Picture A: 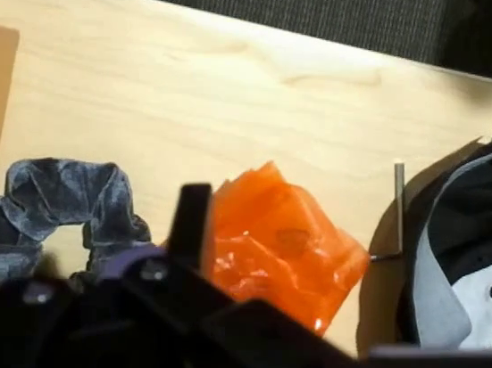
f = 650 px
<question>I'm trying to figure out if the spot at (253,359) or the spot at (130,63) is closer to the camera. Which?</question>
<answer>The spot at (253,359).</answer>
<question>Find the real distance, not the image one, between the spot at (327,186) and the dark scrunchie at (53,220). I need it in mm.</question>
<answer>154 mm.</answer>
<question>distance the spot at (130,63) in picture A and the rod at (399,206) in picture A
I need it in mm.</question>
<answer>177 mm.</answer>
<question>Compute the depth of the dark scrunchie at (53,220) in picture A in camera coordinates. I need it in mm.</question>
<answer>343 mm.</answer>
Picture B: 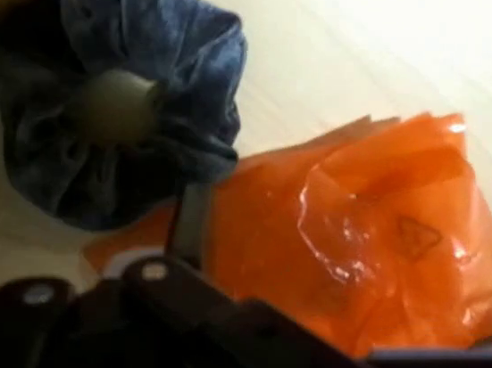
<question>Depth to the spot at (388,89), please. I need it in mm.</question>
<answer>248 mm.</answer>
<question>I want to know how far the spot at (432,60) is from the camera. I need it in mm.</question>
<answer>246 mm.</answer>
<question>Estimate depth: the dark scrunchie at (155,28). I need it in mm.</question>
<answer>218 mm.</answer>
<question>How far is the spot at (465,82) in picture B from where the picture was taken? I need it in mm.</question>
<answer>248 mm.</answer>
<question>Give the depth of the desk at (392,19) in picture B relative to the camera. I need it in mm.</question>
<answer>242 mm.</answer>
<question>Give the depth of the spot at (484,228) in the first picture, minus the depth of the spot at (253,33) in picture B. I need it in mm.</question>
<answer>145 mm.</answer>
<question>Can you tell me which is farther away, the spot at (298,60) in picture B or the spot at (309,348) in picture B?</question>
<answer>The spot at (298,60) in picture B.</answer>
